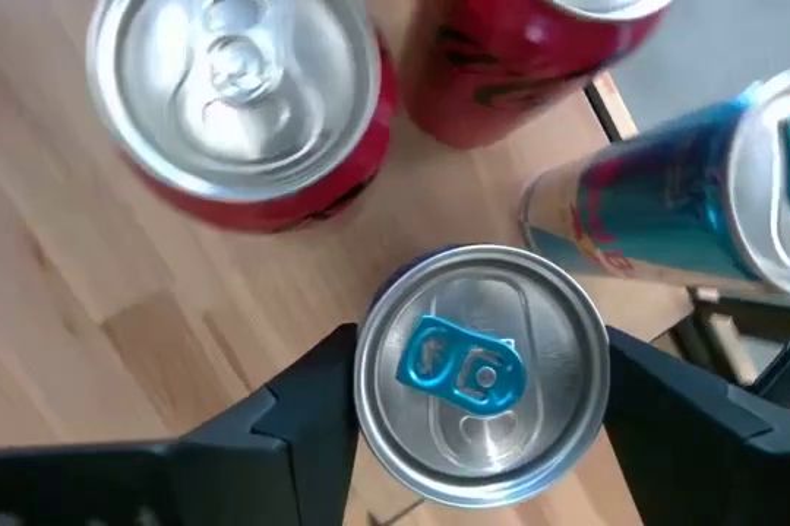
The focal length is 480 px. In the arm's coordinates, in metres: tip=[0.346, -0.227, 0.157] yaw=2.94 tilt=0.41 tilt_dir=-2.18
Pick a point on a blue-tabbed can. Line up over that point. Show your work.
Blue-tabbed can: pixel (743, 199)
Going straight down, the gripper lands at: (489, 345)
Error right in the picture ≈ 0.053 m
Error up in the picture ≈ 0.032 m
Picture right, in the arm's axes = (cos(yaw), sin(yaw)) = (cos(2.94), sin(2.94)) = (-0.980, 0.200)
Picture up, in the arm's axes = (-sin(yaw), cos(yaw)) = (-0.200, -0.980)
Move = error right * picture right + error up * picture up = 0.053 * (-0.980, 0.200) + 0.032 * (-0.200, -0.980) = (-0.058, -0.021) m
New position = tip + move = (0.346, -0.227) + (-0.058, -0.021) = (0.288, -0.248) m
Distance to move = sqrt((-0.058)^2 + (-0.021)^2) = 0.062 m
Lined up already (within 0.02 m)? 0.062 >= 0.02, so no
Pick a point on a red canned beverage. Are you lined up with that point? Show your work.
Red canned beverage: pixel (502, 53)
Going straight down, the gripper lands at: (489, 345)
Error right in the picture ≈ 0.007 m
Error up in the picture ≈ 0.073 m
Picture right, in the arm's axes = (cos(yaw), sin(yaw)) = (cos(2.94), sin(2.94)) = (-0.980, 0.200)
Picture up, in the arm's axes = (-sin(yaw), cos(yaw)) = (-0.200, -0.980)
Move = error right * picture right + error up * picture up = 0.007 * (-0.980, 0.200) + 0.073 * (-0.200, -0.980) = (-0.021, -0.070) m
New position = tip + move = (0.346, -0.227) + (-0.021, -0.070) = (0.325, -0.297) m
Distance to move = sqrt((-0.021)^2 + (-0.070)^2) = 0.073 m
Lined up (within 0.02 m)? 0.073 >= 0.02, so no
